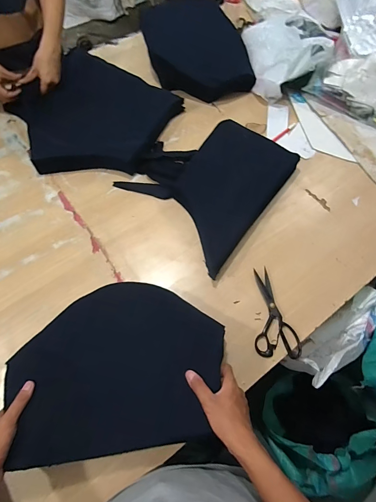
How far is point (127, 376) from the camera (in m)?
0.565
